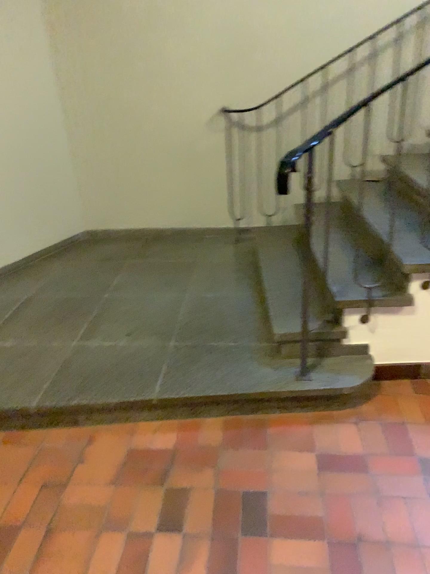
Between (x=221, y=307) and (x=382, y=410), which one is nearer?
(x=382, y=410)

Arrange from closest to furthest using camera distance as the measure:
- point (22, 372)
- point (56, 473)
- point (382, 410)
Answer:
point (56, 473) < point (382, 410) < point (22, 372)

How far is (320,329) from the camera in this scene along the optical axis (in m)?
2.33

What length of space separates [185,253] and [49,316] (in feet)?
3.94

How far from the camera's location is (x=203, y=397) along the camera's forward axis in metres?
2.23

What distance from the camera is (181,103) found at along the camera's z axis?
3.71m

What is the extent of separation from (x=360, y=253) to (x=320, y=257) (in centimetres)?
72

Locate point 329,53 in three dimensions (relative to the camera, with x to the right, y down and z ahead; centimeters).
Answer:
(84, -164, 347)

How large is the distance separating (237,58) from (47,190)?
180 cm

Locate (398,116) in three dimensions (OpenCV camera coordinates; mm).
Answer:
(1388, -1232, 3590)

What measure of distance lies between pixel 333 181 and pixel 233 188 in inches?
31.9

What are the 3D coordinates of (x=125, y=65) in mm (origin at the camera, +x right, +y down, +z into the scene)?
(-674, -1639, 3633)

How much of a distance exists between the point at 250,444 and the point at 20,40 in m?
3.17

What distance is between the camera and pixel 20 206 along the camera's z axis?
3.62 metres

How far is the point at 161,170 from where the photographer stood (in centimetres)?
395

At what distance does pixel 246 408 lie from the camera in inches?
88.9

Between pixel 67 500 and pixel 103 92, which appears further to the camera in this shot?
pixel 103 92

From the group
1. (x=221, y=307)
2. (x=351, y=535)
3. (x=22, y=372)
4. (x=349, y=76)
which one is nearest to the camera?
(x=351, y=535)

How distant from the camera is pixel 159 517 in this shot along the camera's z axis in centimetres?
178

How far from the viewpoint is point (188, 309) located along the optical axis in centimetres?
292

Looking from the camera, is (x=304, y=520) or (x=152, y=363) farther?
(x=152, y=363)

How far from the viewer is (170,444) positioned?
6.97 ft

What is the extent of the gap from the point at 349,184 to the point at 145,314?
1865 mm
